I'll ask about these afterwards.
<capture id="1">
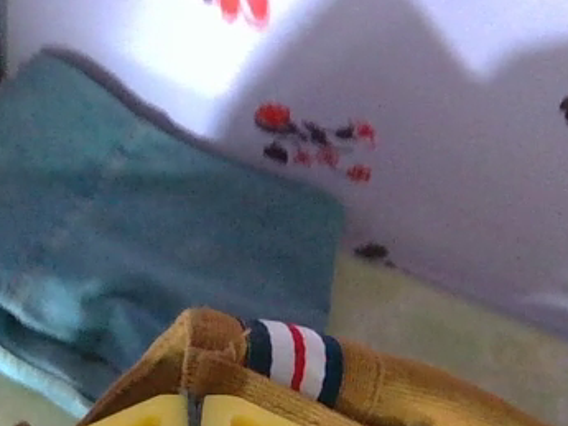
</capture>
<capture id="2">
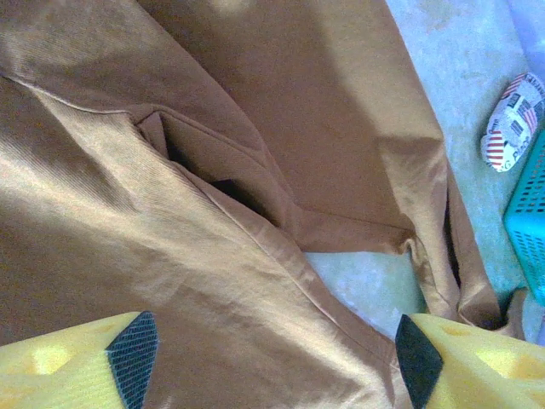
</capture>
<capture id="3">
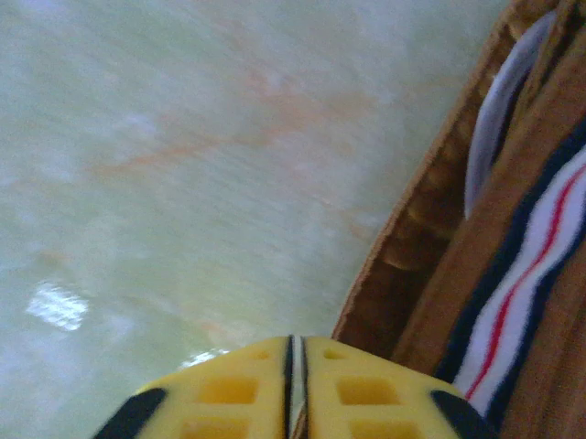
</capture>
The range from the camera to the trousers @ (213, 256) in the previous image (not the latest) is 20.1 centimetres.
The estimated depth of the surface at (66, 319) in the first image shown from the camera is 43.8 centimetres.
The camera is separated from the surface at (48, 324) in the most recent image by 9.3 centimetres.
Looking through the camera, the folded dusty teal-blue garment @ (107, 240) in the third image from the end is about 48.7 centimetres away.
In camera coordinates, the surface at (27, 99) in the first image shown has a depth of 50.9 centimetres.
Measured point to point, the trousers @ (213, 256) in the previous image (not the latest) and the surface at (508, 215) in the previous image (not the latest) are 47.7 centimetres apart.
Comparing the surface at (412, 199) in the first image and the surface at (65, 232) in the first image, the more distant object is the surface at (412, 199) in the first image.
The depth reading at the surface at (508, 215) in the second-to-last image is 48.6 centimetres.
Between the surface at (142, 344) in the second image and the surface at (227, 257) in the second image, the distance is 11.2 centimetres.
